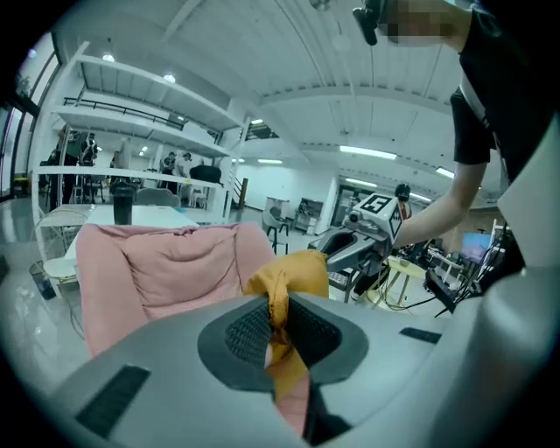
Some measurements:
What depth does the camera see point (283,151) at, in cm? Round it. 467 cm
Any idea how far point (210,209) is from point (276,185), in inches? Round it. 144 in
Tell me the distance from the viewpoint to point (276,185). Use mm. 5219 mm
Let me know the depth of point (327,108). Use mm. 1947 mm
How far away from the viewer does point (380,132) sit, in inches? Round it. 80 in
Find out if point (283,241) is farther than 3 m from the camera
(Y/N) N
